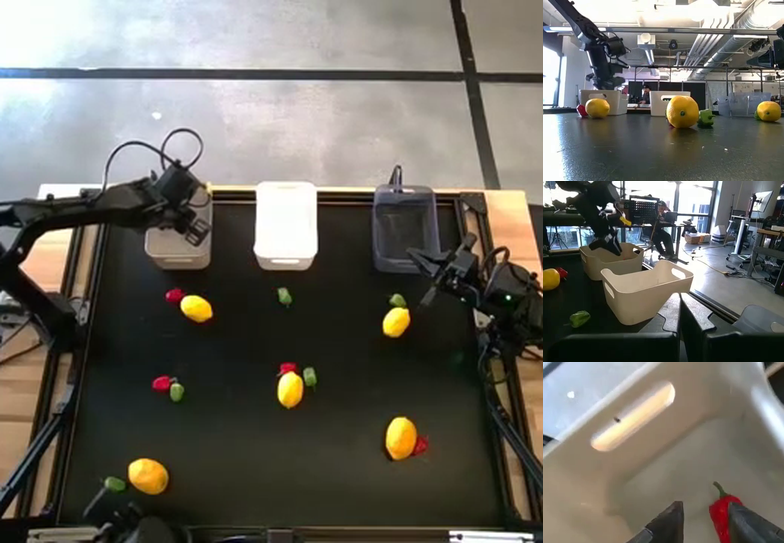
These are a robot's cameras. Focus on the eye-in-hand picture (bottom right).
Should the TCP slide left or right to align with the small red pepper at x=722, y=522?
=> right
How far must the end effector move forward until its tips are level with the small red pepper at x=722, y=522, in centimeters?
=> 3
